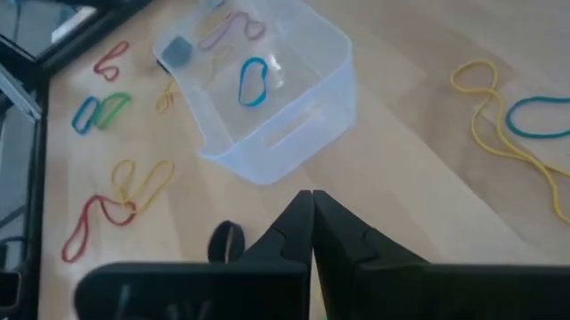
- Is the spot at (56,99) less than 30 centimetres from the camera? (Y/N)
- N.
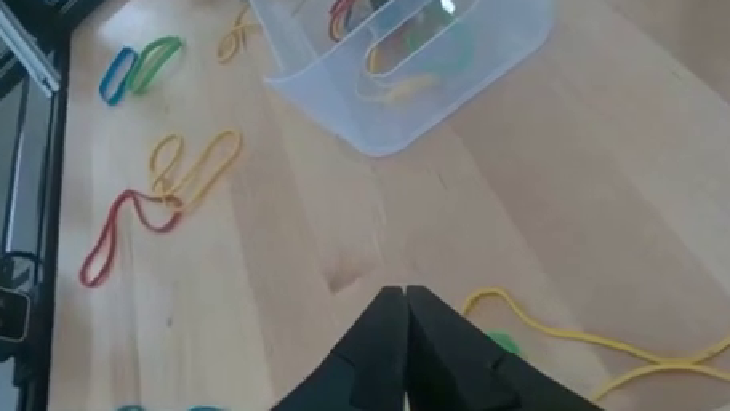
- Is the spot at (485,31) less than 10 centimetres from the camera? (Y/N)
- N.
